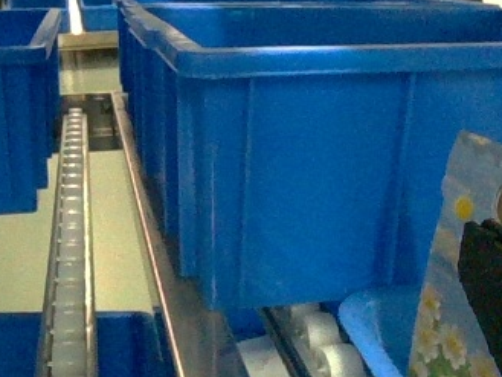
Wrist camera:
the flower bag at pixel 461,356 offset from fingertips: right 14 centimetres / down 18 centimetres / forward 11 centimetres
